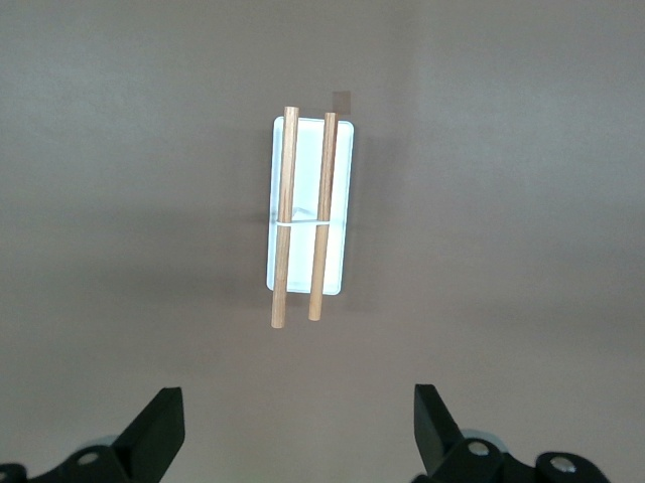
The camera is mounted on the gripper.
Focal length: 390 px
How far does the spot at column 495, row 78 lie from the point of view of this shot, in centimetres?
50.9 cm, roughly.

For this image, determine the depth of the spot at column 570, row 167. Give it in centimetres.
53.0 cm from the camera.

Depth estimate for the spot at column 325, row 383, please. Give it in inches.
Depth: 23.5 in.

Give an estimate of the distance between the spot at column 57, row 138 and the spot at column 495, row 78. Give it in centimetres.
59.2 cm or so.

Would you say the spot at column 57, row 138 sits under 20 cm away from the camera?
nope

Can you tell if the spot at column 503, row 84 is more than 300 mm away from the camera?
yep

